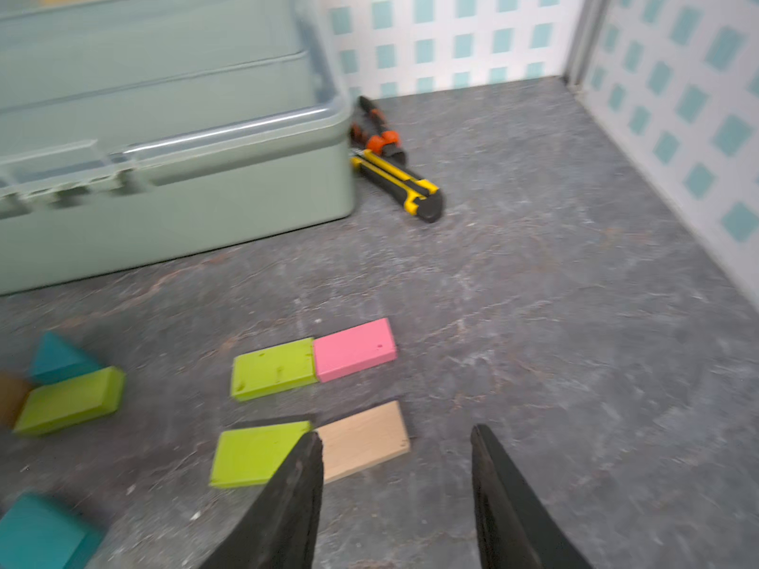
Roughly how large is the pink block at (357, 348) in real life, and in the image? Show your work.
Real size ≈ 6.0 cm
Edge pixels: (315, 362), (392, 338)
Size in pixels = √((392 - 315)² + (362 - 338)²) = 81 px
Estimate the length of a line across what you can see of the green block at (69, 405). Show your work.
Real size ≈ 3.4 cm
Edge pixels: (63, 381), (75, 424)
Size in pixels = √((75 - 63)² + (424 - 381)²) = 45 px
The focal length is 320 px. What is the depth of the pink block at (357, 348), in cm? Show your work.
Distance = focal length · real size / size in pixels = 320 · 6.0 / 81 = 23.7 cm
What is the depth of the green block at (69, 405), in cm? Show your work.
Distance = focal length · real size / size in pixels = 320 · 3.4 / 45 = 24.2 cm
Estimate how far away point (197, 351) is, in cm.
27.0
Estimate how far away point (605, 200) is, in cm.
33.0
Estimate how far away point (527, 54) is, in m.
0.51
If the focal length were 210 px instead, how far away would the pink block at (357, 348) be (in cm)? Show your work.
Distance = focal length · real size / size in pixels = 210 · 6.0 / 81 = 15.6 cm
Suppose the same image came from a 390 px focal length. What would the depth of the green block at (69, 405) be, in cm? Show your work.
Distance = focal length · real size / size in pixels = 390 · 3.4 / 45 = 29.5 cm
